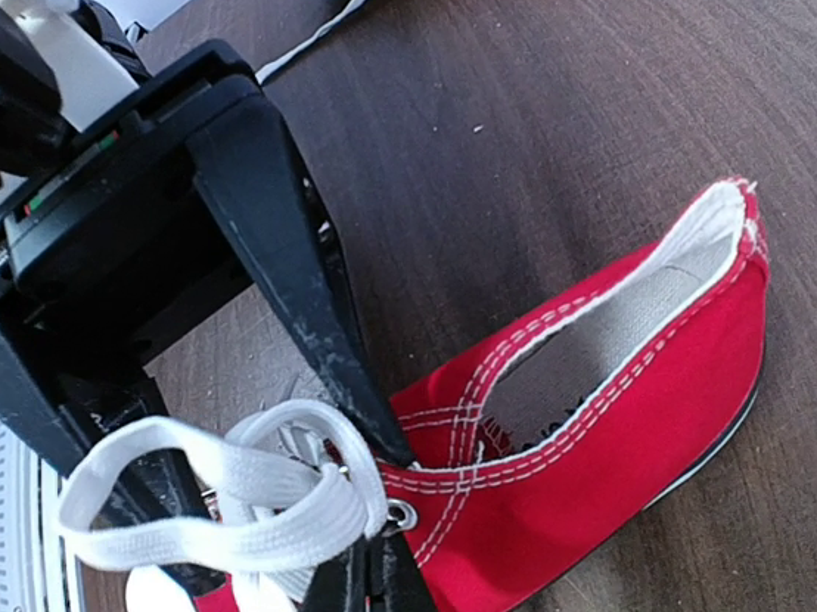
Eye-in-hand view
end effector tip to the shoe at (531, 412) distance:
0.05 metres
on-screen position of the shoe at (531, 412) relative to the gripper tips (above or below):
above
